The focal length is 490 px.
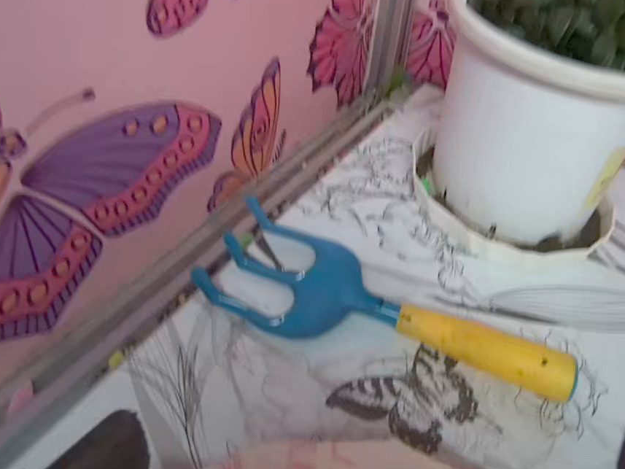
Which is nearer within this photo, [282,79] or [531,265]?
[531,265]

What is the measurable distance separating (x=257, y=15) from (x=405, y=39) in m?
0.233

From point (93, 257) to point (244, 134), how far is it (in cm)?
14.3

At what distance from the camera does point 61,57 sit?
0.261m

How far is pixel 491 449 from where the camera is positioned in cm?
25.6

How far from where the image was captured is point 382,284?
0.326 meters

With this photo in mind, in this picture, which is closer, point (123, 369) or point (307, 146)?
point (123, 369)

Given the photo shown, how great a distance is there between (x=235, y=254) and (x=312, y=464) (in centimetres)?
14.3

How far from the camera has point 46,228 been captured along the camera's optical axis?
0.302m

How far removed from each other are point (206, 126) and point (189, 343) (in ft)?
0.503

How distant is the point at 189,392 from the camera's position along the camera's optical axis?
0.275 metres

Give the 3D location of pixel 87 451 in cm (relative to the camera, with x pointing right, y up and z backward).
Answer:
(-3.6, -3.3, -9.3)

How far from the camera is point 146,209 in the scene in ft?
1.190

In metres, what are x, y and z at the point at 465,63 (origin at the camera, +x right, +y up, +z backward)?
(0.103, 0.108, -0.309)

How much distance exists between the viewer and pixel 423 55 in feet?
1.770

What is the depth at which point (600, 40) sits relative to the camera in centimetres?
24.8

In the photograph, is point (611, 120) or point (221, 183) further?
point (221, 183)

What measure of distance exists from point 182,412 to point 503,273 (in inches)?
8.43

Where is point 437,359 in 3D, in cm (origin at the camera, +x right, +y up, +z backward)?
(7.4, -6.8, -29.0)

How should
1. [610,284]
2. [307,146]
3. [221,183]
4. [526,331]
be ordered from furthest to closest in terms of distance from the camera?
[307,146], [221,183], [610,284], [526,331]

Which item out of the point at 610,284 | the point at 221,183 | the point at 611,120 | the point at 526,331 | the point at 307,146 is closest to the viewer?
the point at 611,120

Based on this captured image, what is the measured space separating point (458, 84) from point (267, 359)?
0.207 m
